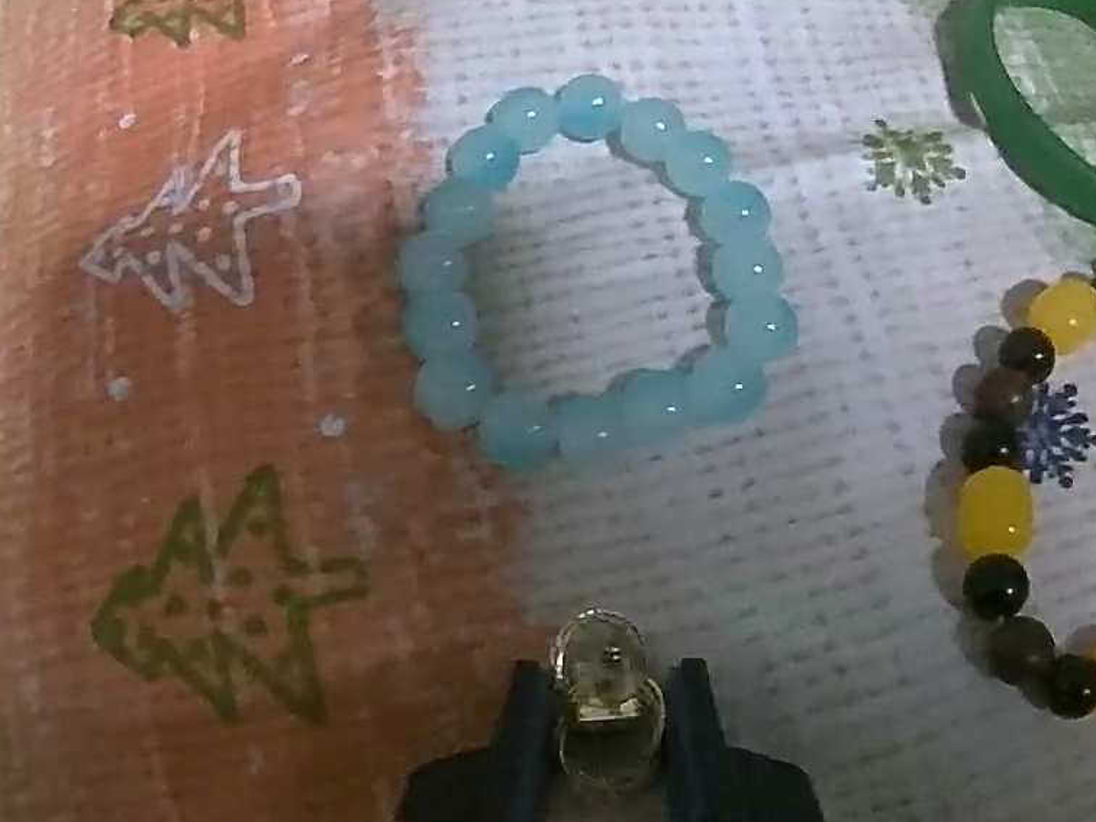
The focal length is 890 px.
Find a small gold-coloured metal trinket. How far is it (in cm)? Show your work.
Location: (611, 702)
Edge pixels: (601, 611), (615, 795)
Span in the image = sqrt((615 - 601)^2 + (795 - 611)^2) = 185 px
Physical span: about 2.5 cm
Distance = focal length * physical span / span in the image = 890 * 2.5 / 185 = 12.0 cm
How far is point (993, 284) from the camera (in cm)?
14.3
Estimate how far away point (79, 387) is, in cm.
13.1
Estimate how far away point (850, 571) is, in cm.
12.5
